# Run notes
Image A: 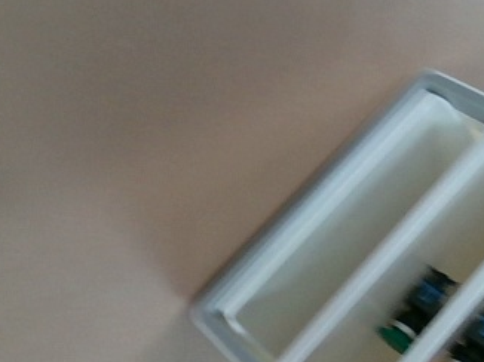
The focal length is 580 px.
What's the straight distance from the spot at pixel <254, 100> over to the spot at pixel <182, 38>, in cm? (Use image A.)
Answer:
7.8 centimetres
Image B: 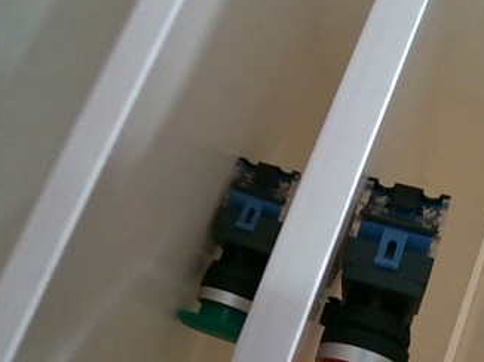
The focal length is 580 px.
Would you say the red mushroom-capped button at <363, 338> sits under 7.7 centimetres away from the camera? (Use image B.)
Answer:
no
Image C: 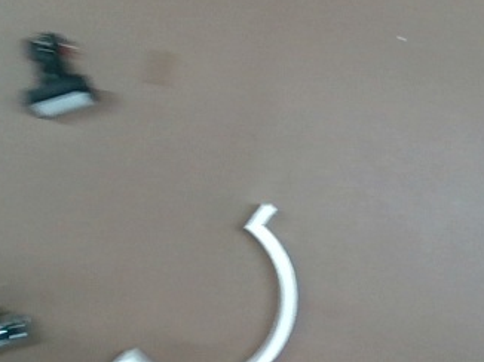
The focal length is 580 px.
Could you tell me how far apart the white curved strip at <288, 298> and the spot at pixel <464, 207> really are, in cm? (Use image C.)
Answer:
18.2 centimetres
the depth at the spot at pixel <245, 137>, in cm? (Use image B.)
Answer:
25.4 centimetres
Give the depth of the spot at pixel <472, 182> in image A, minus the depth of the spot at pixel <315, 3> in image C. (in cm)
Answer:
-7.2 centimetres
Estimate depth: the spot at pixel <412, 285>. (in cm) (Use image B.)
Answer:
18.6 centimetres
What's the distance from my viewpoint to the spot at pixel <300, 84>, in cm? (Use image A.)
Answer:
39.9 centimetres
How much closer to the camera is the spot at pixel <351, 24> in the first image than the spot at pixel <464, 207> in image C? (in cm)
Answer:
11.3 centimetres
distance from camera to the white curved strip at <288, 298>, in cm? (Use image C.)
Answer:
48.6 centimetres
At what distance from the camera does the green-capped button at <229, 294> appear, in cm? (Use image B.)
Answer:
24.5 centimetres
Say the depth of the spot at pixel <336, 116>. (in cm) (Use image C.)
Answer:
51.0 centimetres
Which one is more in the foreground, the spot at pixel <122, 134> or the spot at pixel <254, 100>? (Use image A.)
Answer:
the spot at pixel <122, 134>
